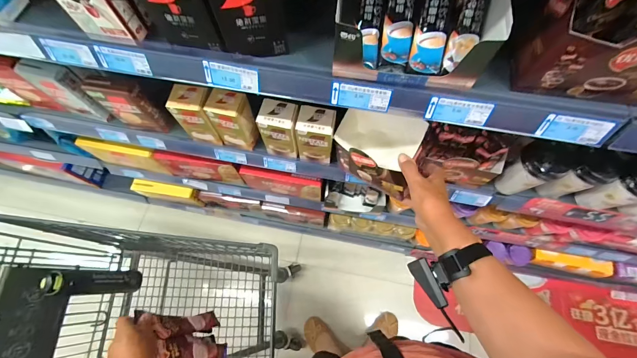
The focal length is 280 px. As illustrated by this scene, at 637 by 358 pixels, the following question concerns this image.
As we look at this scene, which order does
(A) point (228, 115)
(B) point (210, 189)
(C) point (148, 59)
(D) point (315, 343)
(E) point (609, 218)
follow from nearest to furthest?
1. (C) point (148, 59)
2. (A) point (228, 115)
3. (E) point (609, 218)
4. (B) point (210, 189)
5. (D) point (315, 343)

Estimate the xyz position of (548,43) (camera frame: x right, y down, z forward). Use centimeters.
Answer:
(26.3, -15.5, 31.9)

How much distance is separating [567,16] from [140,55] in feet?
1.781

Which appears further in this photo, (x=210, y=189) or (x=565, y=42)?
(x=210, y=189)

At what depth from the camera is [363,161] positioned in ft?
1.717

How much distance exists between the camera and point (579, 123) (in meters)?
0.371

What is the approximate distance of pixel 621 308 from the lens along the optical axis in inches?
48.71

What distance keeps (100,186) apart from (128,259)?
1.655ft

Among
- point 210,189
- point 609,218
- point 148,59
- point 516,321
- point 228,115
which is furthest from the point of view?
point 210,189

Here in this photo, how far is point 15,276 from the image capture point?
671 millimetres

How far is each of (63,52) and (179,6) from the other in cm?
25.4

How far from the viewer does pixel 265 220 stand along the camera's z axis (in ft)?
3.954

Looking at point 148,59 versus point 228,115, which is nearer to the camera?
point 148,59

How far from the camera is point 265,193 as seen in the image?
0.949 meters

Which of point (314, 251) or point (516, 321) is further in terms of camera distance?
point (314, 251)

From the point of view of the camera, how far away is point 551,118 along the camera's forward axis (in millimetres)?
373

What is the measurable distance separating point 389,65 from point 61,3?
431 millimetres

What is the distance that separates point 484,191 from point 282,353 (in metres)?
1.010

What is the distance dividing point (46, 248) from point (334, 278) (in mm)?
1042

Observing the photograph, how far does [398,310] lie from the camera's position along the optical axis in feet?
4.128

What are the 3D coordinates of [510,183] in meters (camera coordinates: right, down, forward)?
(0.415, 0.011, 0.603)

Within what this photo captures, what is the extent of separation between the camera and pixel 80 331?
786 mm

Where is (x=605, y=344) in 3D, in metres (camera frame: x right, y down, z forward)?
(1.249, 0.719, 1.210)
